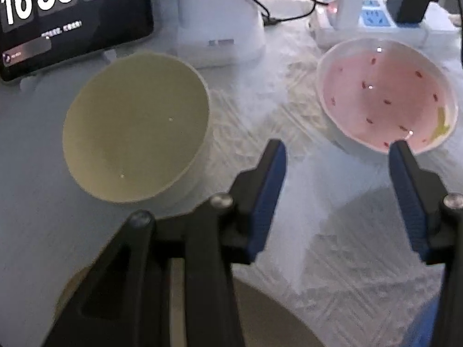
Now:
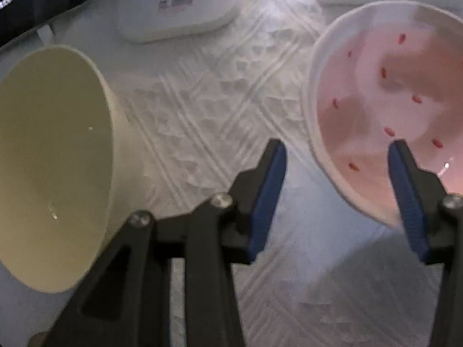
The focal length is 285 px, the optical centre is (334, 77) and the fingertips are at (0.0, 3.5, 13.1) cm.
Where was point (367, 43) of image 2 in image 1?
[351, 64]
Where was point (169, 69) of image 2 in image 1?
[218, 85]
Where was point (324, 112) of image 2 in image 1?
[326, 108]
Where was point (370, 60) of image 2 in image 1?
[354, 75]
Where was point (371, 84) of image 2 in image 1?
[355, 91]
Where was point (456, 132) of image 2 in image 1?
[414, 118]
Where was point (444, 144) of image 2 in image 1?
[408, 127]
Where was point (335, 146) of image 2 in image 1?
[336, 128]
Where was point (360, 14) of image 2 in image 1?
[345, 45]
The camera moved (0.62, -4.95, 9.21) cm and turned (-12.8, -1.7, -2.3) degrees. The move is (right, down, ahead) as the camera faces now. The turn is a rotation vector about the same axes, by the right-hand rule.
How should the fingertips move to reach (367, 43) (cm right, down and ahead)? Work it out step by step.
In image 1: (351, 64)
Lens distortion: small
Without the rotation = (351, 64) rotated by (12.8, 1.7, 2.3) degrees = (362, -1)
Disparity in y = -1 - 43 = -44 px
Pixels from centre = -1 - 77 = -78 px
Depth = (focal length · move down - pixels from centre · move ahead) / disparity = (285 · (-4.95) - (-78) · 9.21) / (-44) = (-1410.75 - (-718.38)) / (-44) = -692.37 / (-44) = 15.7 cm
Right of the camera = (x - centre x) · depth / focal length = (367 - 334) · 15.7 / 285 = 1.8 cm
Down from the camera = (y - centre y) · depth / focal length = (43 - 77) · 15.7 / 285 = -1.9 cm
Offset = (right, down, depth) - fingertips = (1.8, -1.9, 15.7) - (0.0, 3.5, 13.1) = (1.8, -5.4, 2.6) cm
Between the fingers? no
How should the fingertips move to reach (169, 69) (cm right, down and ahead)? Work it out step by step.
In image 1: (218, 85)
Lens distortion: too large to triangulate
Depth ≈ 16.5 cm
Right of the camera ≈ -10.9 cm
Down from the camera ≈ -0.5 cm
Offset = (right, down, depth) - fingertips = (-10.9, -0.5, 16.5) - (0.0, 3.5, 13.1) = (-10.9, -4.0, 3.4) cm
Between the fingers? no
